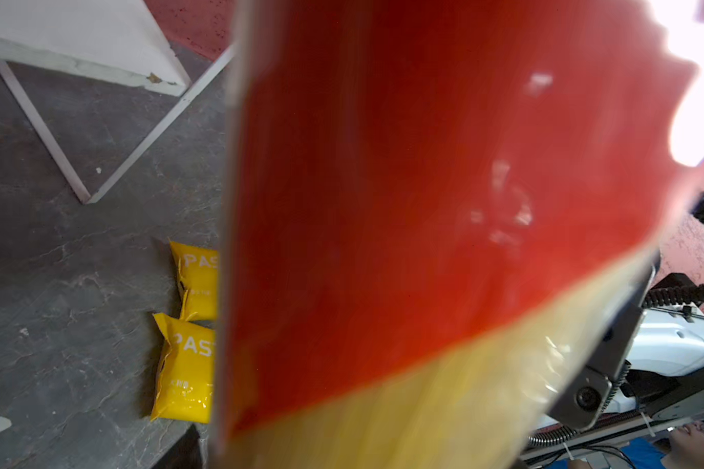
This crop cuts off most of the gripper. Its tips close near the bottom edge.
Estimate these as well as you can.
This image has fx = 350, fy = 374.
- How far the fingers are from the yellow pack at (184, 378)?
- 261 mm
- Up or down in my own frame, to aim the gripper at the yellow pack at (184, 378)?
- down
